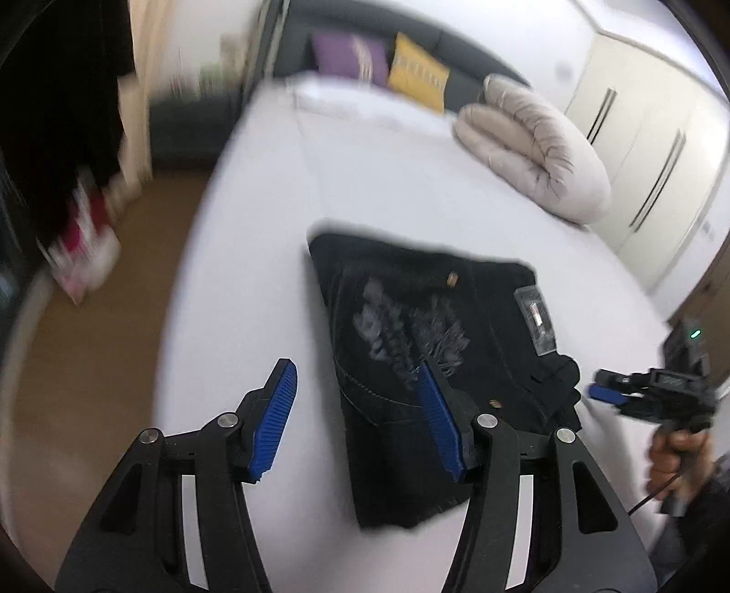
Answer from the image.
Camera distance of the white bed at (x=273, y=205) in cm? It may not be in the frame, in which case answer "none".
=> 31.5
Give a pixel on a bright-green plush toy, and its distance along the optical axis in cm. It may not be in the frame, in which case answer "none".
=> none
